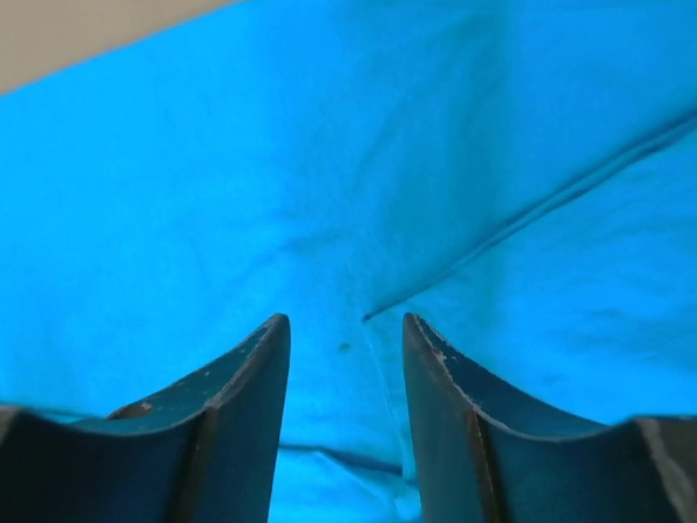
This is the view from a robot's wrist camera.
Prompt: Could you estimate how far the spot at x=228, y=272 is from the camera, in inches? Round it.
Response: 10 in

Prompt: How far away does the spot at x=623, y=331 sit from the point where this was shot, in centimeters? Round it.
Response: 18 cm

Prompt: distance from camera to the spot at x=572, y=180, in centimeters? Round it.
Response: 17 cm

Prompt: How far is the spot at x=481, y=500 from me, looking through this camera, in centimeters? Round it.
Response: 6 cm

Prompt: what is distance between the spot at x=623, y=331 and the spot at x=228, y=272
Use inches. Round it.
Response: 7 in

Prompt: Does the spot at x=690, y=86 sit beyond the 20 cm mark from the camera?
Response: No

